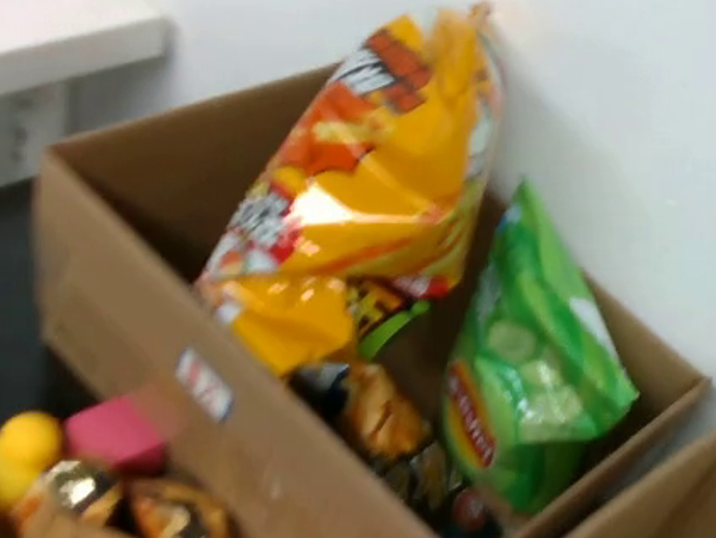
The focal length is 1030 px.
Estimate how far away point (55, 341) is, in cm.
60.7
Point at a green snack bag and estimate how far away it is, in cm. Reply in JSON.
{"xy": [536, 385], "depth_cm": 53.3}
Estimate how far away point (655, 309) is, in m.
0.587
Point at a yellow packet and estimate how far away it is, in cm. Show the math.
Location: (358, 211)
Opposite edges: (264, 362), (488, 46)
Size in pixels = √((488 - 264)² + (362 - 46)²) = 387 px
True size ≈ 19.7 cm
Depth = focal length × true size / size in pixels = 1030 × 19.7 / 387 = 52.4 cm
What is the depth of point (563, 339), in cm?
52.5
